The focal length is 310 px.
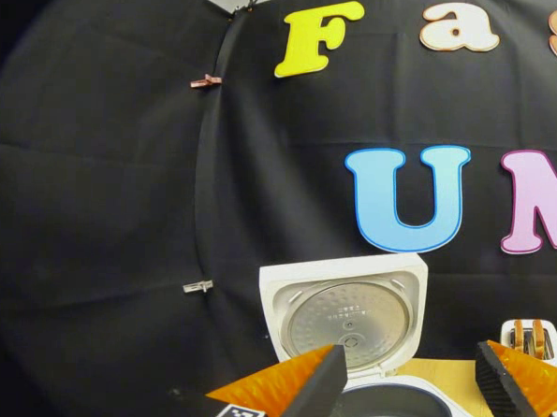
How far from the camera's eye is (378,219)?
0.742m

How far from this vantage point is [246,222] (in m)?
0.938

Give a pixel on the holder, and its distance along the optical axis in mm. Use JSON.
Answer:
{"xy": [532, 339], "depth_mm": 348}

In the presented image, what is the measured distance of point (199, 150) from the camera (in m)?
0.996

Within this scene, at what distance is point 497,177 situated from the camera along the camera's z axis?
58.4 cm

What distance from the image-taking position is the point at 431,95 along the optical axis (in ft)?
2.187

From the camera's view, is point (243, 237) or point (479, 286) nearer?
point (479, 286)

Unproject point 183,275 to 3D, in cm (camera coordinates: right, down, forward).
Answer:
(-32.0, 22.8, 91.6)

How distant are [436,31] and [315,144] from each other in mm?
530

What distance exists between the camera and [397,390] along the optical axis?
381 millimetres

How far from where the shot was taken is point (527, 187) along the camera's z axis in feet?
1.761

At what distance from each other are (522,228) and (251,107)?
89.7 centimetres

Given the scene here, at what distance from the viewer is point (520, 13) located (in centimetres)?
50.3

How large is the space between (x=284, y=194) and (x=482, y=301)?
25.42 inches

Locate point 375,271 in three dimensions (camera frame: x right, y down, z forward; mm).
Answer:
(124, 95, 370)

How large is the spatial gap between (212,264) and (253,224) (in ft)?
0.720

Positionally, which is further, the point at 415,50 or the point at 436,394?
the point at 415,50

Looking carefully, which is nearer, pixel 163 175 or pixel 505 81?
pixel 505 81
